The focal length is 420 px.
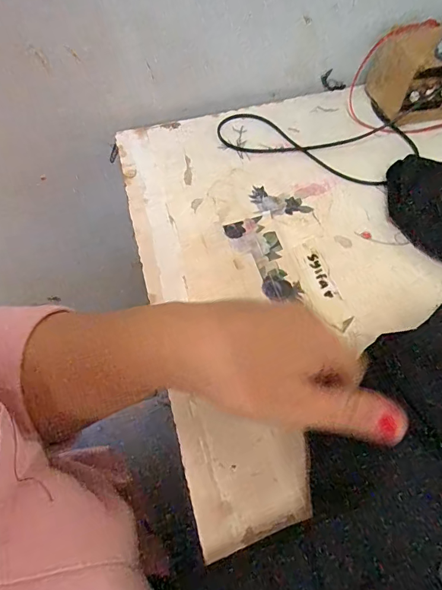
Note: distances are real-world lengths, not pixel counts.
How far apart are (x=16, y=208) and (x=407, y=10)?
0.534m

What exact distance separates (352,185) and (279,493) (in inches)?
11.31

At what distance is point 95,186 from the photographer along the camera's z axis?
0.534 m

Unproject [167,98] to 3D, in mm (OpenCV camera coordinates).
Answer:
(-60, -221, 444)

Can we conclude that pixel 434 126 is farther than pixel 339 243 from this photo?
Yes

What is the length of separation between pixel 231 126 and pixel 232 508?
0.365 meters

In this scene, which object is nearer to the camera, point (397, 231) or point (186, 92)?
point (397, 231)

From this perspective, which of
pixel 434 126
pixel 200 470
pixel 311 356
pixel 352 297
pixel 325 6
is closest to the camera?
pixel 311 356

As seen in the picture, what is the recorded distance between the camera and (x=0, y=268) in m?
0.596

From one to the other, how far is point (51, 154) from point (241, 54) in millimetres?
247

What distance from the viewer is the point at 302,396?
220 mm

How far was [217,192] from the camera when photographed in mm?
413

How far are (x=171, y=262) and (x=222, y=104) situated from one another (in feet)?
0.752

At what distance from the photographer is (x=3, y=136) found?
1.443ft

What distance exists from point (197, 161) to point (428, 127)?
26.0cm

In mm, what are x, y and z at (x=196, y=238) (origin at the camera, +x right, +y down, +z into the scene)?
(-24, -54, 388)

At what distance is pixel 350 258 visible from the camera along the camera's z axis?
373 millimetres

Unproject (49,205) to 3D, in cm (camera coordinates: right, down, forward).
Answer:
(-22.9, -12.0, 54.4)

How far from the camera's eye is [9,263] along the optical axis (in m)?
0.596

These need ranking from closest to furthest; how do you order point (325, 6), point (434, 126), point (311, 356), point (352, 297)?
point (311, 356) < point (352, 297) < point (325, 6) < point (434, 126)

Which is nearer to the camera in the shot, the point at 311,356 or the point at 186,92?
the point at 311,356

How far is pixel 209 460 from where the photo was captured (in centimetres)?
29.9

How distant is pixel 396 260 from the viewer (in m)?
0.369
